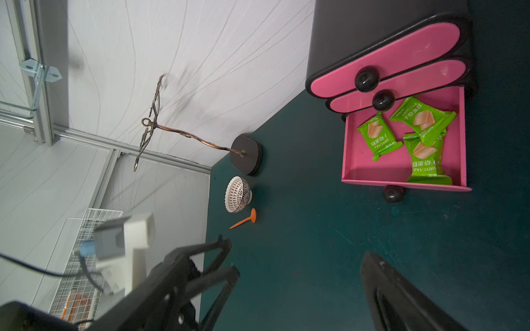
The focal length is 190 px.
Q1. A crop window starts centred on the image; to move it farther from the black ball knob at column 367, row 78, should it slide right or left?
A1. left

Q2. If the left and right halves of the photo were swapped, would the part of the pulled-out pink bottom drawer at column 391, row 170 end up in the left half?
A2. yes

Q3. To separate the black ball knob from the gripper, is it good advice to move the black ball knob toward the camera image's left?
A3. no

